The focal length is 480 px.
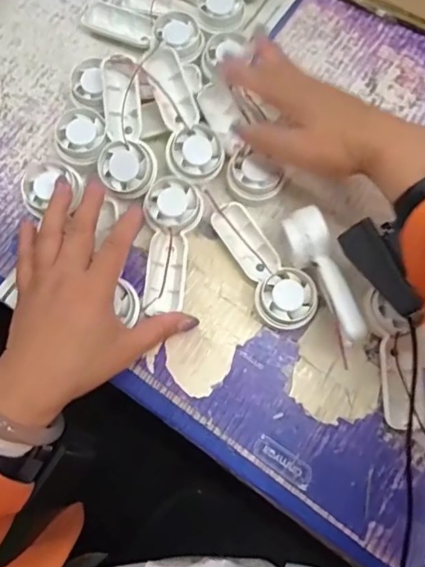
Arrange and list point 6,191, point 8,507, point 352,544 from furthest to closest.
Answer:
point 6,191 > point 352,544 > point 8,507

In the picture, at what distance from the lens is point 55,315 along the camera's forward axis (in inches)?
12.70

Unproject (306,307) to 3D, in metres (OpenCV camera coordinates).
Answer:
(0.071, 0.018, 0.366)

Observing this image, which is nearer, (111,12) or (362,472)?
(362,472)

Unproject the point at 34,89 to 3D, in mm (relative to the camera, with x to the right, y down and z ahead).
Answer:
(-159, -173, 429)

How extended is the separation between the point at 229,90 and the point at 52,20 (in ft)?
0.600

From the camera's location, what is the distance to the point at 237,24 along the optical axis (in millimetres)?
427

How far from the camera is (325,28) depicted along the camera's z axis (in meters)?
0.449

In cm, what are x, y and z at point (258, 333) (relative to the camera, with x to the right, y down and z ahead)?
(3.6, 3.9, 38.3)

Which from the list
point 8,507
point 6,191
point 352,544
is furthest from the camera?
point 6,191

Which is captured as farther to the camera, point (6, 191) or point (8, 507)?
point (6, 191)

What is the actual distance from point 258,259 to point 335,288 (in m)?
0.071

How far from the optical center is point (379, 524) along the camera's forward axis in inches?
13.82

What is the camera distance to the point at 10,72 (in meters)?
0.432

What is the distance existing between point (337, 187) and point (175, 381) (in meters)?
0.213

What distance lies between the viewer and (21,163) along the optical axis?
0.411 meters

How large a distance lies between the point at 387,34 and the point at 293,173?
0.170 metres

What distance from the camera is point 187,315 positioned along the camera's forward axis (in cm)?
36.6

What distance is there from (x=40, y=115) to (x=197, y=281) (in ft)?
0.668

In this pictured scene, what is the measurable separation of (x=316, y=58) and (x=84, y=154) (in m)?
0.231

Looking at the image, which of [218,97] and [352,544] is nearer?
[352,544]

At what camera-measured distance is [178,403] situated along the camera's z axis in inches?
14.56

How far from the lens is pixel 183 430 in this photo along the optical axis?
36.6 centimetres
